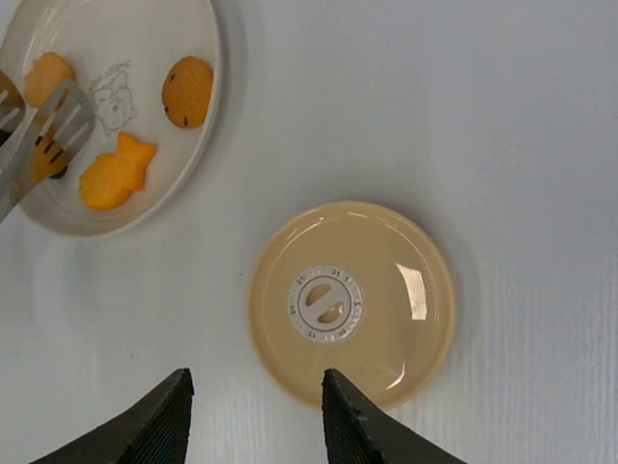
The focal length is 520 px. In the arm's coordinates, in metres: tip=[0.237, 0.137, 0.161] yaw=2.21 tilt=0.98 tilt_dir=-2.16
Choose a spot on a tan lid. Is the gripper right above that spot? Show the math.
Tan lid: at (350, 289)
Where the gripper would land: (375, 352)
Offset right in the image ≈ -0.012 m
Offset up in the image ≈ 0.034 m
Image right, in the arm's axes = (cos(yaw), sin(yaw)) = (cos(2.21), sin(2.21)) = (-0.597, 0.803)
Image up, in the arm's axes = (-sin(yaw), cos(yaw)) = (-0.803, -0.597)
Move = offset right × image right + offset up × image up = -0.012 × (-0.597, 0.803) + 0.034 × (-0.803, -0.597) = (-0.020, -0.030) m
Target = tip + move = (0.237, 0.137) + (-0.020, -0.030) = (0.217, 0.107) m
Distance to move = √((-0.020)² + (-0.030)²) = 0.036 m
Lined up (within 0.02 m)? 0.036 ≥ 0.02, so no
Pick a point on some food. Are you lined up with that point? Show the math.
Food: at (188, 84)
Where the gripper would land: (375, 352)
Offset right in the image ≈ -0.114 m
Offset up in the image ≈ 0.163 m
Image right, in the arm's axes = (cos(yaw), sin(yaw)) = (cos(2.21), sin(2.21)) = (-0.597, 0.803)
Image up, in the arm's axes = (-sin(yaw), cos(yaw)) = (-0.803, -0.597)
Move = offset right × image right + offset up × image up = -0.114 × (-0.597, 0.803) + 0.163 × (-0.803, -0.597) = (-0.063, -0.189) m
Target = tip + move = (0.237, 0.137) + (-0.063, -0.189) = (0.174, -0.052) m
Distance to move = √((-0.063)² + (-0.189)²) = 0.199 m
Lined up (within 0.02 m)? 0.199 ≥ 0.02, so no
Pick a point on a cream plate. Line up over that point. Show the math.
Cream plate: at (121, 33)
Where the gripper would land: (375, 352)
Offset right in the image ≈ -0.174 m
Offset up in the image ≈ 0.214 m
Image right, in the arm's axes = (cos(yaw), sin(yaw)) = (cos(2.21), sin(2.21)) = (-0.597, 0.803)
Image up, in the arm's axes = (-sin(yaw), cos(yaw)) = (-0.803, -0.597)
Move = offset right × image right + offset up × image up = -0.174 × (-0.597, 0.803) + 0.214 × (-0.803, -0.597) = (-0.068, -0.267) m
Target = tip + move = (0.237, 0.137) + (-0.068, -0.267) = (0.169, -0.130) m
Distance to move = √((-0.068)² + (-0.267)²) = 0.276 m
Lined up to begin with (within 0.02 m)? 0.276 ≥ 0.02, so no
